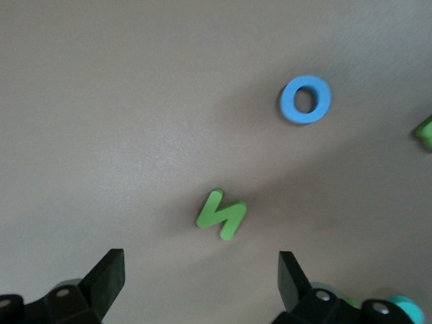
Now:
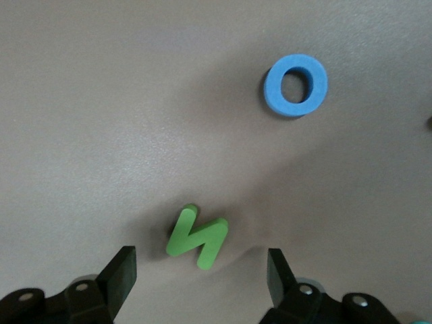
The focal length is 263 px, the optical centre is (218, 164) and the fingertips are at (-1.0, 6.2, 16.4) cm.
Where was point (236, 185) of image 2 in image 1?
[254, 175]
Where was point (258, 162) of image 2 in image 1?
[273, 158]
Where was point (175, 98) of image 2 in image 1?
[210, 105]
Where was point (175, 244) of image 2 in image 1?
[204, 218]
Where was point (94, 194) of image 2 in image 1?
[142, 177]
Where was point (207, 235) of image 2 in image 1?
[229, 213]
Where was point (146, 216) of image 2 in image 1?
[182, 196]
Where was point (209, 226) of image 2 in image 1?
[231, 206]
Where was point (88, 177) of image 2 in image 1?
[139, 162]
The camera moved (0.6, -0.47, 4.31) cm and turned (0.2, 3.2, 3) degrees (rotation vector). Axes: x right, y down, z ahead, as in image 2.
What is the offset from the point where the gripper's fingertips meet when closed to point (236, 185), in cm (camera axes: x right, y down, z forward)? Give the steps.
In image 1: (254, 175)
Lens distortion: small
Corrected for the turn = (254, 175) rotated by (-0.2, -3.2, -3) degrees = (240, 174)
Disparity in y = 174 - 185 = -11 px
Pixels from centre = 174 - 164 = 10 px
Depth = (focal length * move down - pixels from centre * move ahead) / disparity = (263 * (-0.47) - 10 * 4.31) / (-11) = (-123.61 - 43.1) / (-11) = -166.71 / (-11) = 15.2 cm
Right of the camera = (x - centre x) * depth / focal length = (236 - 218) * 15.2 / 263 = 1.0 cm
Down from the camera = (y - centre y) * depth / focal length = (185 - 164) * 15.2 / 263 = 1.2 cm
Offset = (right, down, depth) - fingertips = (1.0, 1.2, 15.2) - (-1.0, 6.2, 16.4) = (2.0, -5.0, -1.2) cm
Between the fingers? no
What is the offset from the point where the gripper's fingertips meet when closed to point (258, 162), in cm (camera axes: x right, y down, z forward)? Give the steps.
In image 1: (273, 158)
Lens distortion: small
Corrected for the turn = (273, 158) rotated by (-0.2, -3.2, -3) degrees = (257, 157)
Disparity in y = 157 - 162 = -5 px, too small to triangulate
Depth by eye ≈ 15.3 cm
Right of the camera = (x - centre x) * depth / focal length = (258 - 218) * 15.3 / 263 = 2.3 cm
Down from the camera = (y - centre y) * depth / focal length = (162 - 164) * 15.3 / 263 = -0.1 cm
Offset = (right, down, depth) - fingertips = (2.3, -0.1, 15.3) - (-1.0, 6.2, 16.4) = (3.3, -6.3, -1.1) cm
Between the fingers? no
